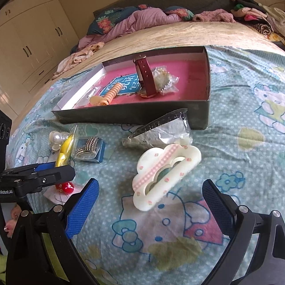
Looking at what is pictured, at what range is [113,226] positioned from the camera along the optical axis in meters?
0.119

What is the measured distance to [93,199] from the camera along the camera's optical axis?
0.101 metres

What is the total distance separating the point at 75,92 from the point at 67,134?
14.5cm

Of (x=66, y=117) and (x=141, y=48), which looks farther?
(x=141, y=48)

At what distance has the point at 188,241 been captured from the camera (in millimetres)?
88

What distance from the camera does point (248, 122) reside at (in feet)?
0.402

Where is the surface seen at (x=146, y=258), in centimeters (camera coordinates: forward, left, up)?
(8.9, -0.1, -10.7)

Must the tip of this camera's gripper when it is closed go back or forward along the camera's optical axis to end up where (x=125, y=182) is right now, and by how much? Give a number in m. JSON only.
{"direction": "forward", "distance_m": 0.019}

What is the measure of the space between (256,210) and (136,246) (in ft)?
0.381

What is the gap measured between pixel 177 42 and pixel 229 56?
0.826ft

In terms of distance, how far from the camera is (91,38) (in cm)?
106.3

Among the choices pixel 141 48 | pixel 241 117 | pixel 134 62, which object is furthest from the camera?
pixel 141 48

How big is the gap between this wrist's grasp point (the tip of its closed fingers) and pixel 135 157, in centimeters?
4.3

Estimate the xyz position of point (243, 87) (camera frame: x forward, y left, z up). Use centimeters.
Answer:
(15.4, -15.8, 8.8)

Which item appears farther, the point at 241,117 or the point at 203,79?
the point at 203,79

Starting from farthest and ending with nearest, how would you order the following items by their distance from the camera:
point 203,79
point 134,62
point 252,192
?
point 203,79
point 134,62
point 252,192

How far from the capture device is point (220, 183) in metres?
0.108

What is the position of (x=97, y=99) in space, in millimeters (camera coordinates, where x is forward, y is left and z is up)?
(216, 79, 74)

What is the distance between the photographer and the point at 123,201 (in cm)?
13.5

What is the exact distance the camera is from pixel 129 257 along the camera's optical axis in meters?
0.095

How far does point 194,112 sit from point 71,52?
66.39 inches

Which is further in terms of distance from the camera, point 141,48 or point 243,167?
point 141,48

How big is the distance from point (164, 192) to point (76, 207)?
7.2cm

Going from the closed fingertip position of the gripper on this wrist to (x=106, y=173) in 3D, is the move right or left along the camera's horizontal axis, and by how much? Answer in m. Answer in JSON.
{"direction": "left", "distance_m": 0.054}

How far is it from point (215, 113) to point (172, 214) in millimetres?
130

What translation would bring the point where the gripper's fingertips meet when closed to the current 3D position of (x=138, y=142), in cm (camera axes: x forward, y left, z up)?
(1.8, 1.3, 3.7)

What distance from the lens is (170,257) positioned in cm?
8.4
